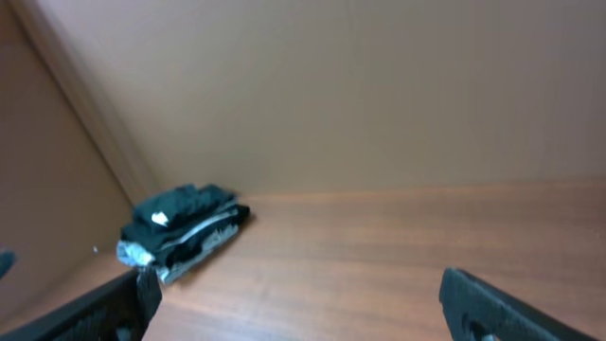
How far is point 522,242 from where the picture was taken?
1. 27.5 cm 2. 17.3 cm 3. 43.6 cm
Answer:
3
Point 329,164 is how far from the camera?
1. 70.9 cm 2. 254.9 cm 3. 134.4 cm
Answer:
1
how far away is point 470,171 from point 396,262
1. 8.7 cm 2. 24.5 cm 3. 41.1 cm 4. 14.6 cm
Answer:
2
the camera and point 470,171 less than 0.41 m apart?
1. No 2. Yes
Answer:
1
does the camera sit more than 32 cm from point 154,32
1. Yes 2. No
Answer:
1
